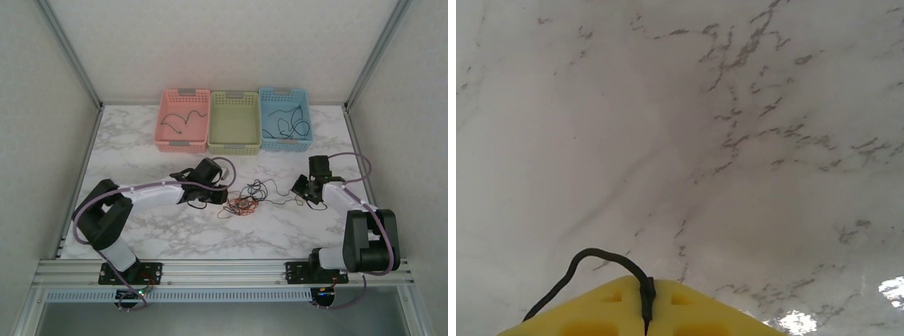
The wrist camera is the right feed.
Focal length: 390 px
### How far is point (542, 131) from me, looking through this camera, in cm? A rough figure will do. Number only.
12

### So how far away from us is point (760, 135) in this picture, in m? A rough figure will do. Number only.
0.10

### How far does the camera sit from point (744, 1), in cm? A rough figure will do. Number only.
10

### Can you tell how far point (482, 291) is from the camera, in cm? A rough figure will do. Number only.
13

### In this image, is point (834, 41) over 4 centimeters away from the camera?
Yes.

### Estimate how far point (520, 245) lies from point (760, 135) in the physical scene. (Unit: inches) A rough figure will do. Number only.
3

